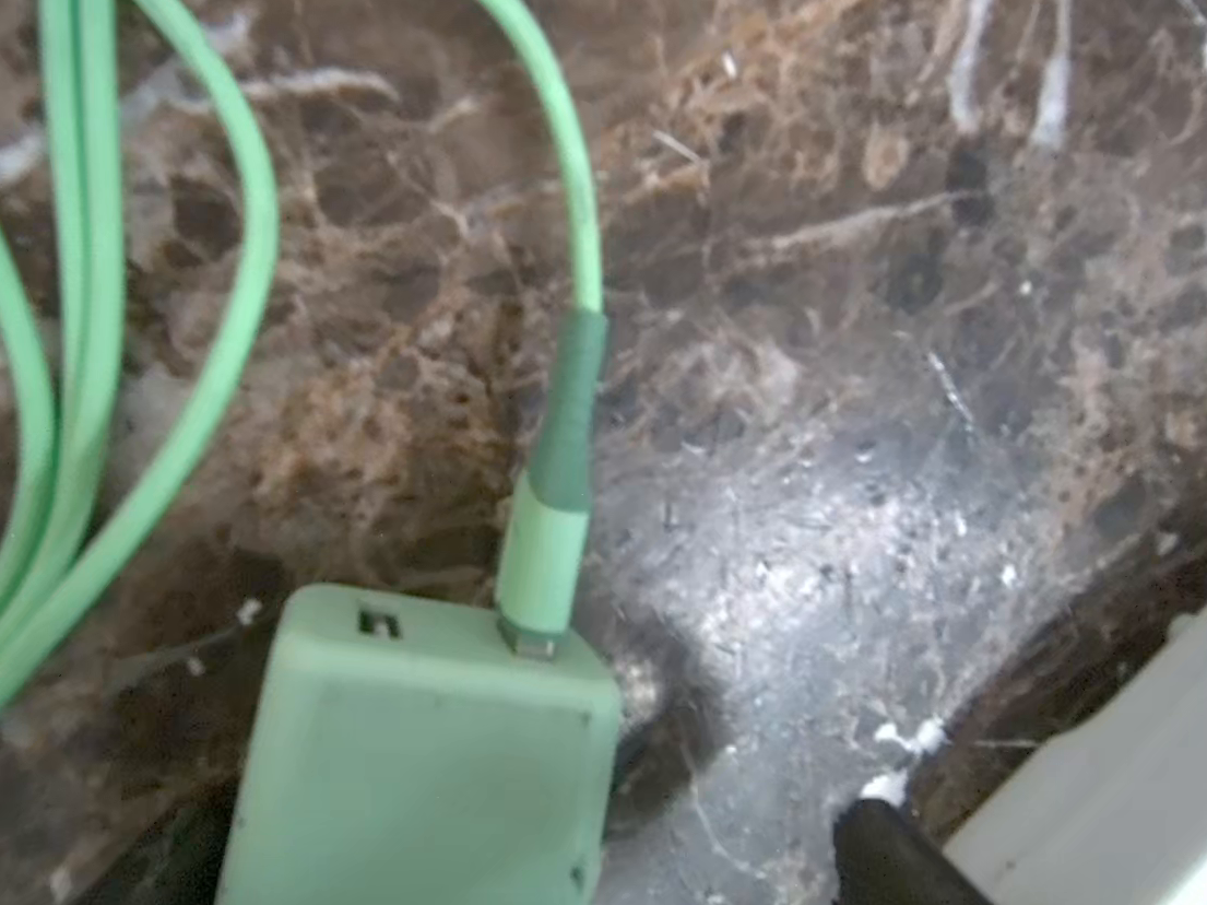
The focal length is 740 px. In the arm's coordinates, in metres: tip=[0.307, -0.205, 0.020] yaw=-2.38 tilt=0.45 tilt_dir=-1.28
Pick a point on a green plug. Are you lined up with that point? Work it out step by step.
Green plug: at (421, 813)
Going straight down, the gripper lands at: (524, 848)
Offset right in the picture ≈ -0.014 m
Offset up in the picture ≈ 0.015 m
Picture right, in the arm's axes = (cos(yaw), sin(yaw)) = (cos(-2.38), sin(-2.38)) = (-0.724, -0.690)
Picture up, in the arm's axes = (-sin(yaw), cos(yaw)) = (0.690, -0.724)
Move = offset right * picture right + offset up * picture up = -0.014 * (-0.724, -0.690) + 0.015 * (0.690, -0.724) = (0.020, -0.001) m
Target = tip + move = (0.307, -0.205) + (0.020, -0.001) = (0.327, -0.206) m
Distance to move = sqrt(0.020^2 + (-0.001)^2) = 0.02002 m
Lined up (within 0.02 m)? 0.02002 >= 0.02, so no
